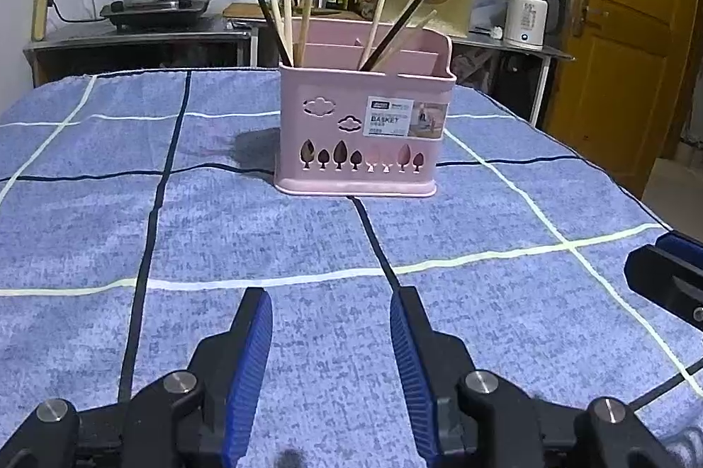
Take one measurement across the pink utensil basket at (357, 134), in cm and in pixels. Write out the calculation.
Physical size ≈ 13.9 cm
Edge pixels: (281, 105), (446, 113)
Apparent size = sqrt((446 - 281)^2 + (113 - 105)^2) = 165 px
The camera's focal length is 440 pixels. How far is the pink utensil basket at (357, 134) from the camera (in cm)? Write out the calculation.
Depth = focal length * physical size / apparent size = 440 * 13.9 / 165 = 37.1 cm
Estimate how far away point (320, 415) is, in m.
0.190
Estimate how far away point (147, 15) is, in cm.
115.2
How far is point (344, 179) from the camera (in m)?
0.381
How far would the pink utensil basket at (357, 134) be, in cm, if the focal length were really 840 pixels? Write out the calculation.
Depth = focal length * physical size / apparent size = 840 * 13.9 / 165 = 70.8 cm
